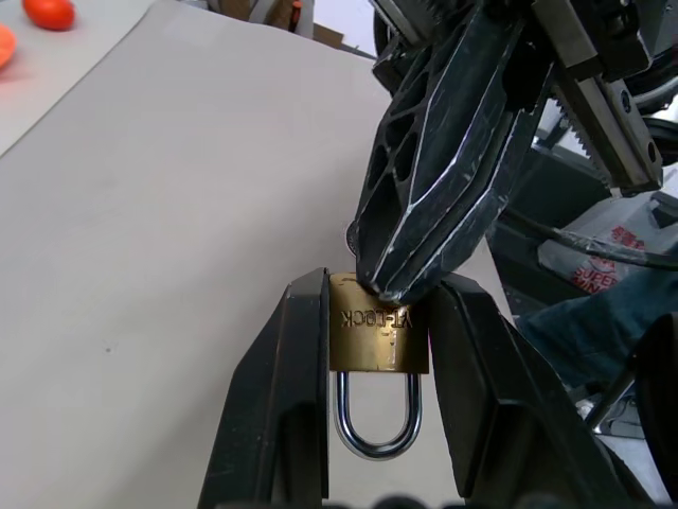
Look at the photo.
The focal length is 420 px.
Tell me the distance between the camera and the spot at pixel (117,70). Answer in meters. A rough figure will do.
approximately 0.41 m
Answer this for the image: the spot at pixel (75,116) closer to the camera than the spot at pixel (533,355)?
no
Need depth of the spot at pixel (65,338) from the camera. Answer in meters. A rough figure will do.
approximately 0.22 m
Which sits closer to the camera, the spot at pixel (575,127) or the spot at pixel (219,208), in this frame?
the spot at pixel (575,127)
In this picture, how far from the camera is the spot at pixel (281,191) (meters)? A rough figure will do.
approximately 0.35 m
